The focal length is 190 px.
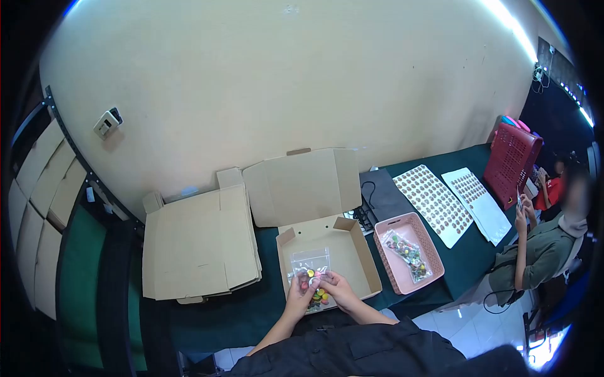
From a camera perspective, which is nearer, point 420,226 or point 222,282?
point 222,282

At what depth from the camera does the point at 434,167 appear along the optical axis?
3.356 feet

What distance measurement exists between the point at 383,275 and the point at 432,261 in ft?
0.78

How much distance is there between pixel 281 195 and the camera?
0.81m

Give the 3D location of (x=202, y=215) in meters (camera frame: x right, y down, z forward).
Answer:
(-0.381, 0.089, 0.641)

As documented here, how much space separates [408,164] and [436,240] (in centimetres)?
50.5

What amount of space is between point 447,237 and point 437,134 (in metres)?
0.60

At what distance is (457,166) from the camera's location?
3.399 feet

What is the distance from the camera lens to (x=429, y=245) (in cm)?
68.0

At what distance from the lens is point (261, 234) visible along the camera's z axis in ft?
2.67

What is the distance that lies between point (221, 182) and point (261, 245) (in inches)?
12.18

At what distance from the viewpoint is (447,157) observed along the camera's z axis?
1069mm

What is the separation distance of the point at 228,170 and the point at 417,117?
3.090ft

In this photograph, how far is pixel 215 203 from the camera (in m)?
0.68

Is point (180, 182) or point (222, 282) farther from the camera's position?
point (180, 182)

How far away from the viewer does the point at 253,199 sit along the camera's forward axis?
0.79 m

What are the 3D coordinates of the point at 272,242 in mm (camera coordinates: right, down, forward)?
(-140, 218, 801)

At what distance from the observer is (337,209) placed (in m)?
0.86

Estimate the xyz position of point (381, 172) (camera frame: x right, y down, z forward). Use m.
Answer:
(0.410, -0.102, 0.985)

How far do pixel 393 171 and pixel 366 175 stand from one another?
0.572 ft
